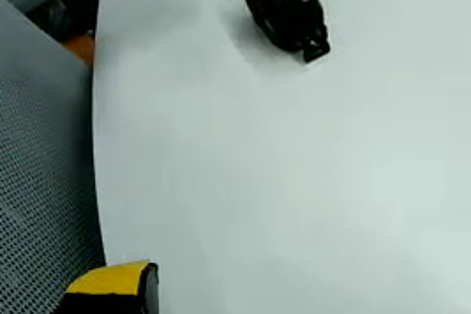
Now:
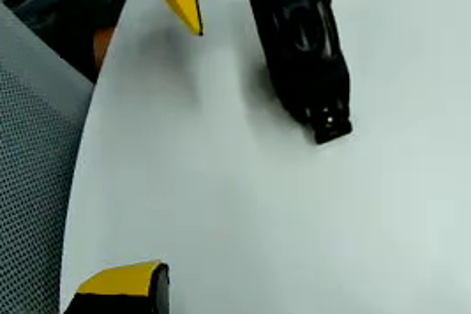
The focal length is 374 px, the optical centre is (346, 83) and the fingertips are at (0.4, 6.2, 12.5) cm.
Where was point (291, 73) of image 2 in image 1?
[280, 10]
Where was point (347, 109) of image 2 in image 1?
[325, 33]
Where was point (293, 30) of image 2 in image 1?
out of view
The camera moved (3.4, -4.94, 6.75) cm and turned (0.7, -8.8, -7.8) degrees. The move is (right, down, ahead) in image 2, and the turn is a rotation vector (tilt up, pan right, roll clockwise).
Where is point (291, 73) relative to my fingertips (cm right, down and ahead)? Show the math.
Same point in image 1: (280, 10)
Lens distortion: small
Corrected for the turn = (280, 10) rotated by (-0.7, 8.8, 7.8) degrees = (348, 11)
Shift in y = 11 - 73 = -62 px
Pixels from centre = 11 - 83 = -72 px
Depth = (focal length * move down - pixels from centre * move ahead) / shift = (374 * (-4.94) - (-72) * 6.75) / (-62) = (-1847.56 - (-486)) / (-62) = -1361.56 / (-62) = 22.0 cm
Right of the camera = (x - centre x) * depth / focal length = (291 - 346) * 22.0 / 374 = -3.2 cm
Down from the camera = (y - centre y) * depth / focal length = (73 - 83) * 22.0 / 374 = -0.6 cm
From the fingertips = (right, down, depth) - fingertips = (-3.2, -0.6, 22.0) - (0.4, 6.2, 12.5) = (-3.6, -6.8, 9.5) cm
Is that point where the fingertips would close? no
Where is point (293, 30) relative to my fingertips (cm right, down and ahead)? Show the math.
Same point in image 1: out of view, so can't triangulate
Estimated depth ~ 21.3 cm
Right of the camera = (x - centre x) * depth / focal length = (293 - 346) * 21.3 / 374 = -3.0 cm
Down from the camera = (y - centre y) * depth / focal length = (30 - 83) * 21.3 / 374 = -3.0 cm
From the fingertips = (right, down, depth) - fingertips = (-3.0, -3.0, 21.3) - (0.4, 6.2, 12.5) = (-3.4, -9.2, 8.8) cm
Is that point where the fingertips would close? no
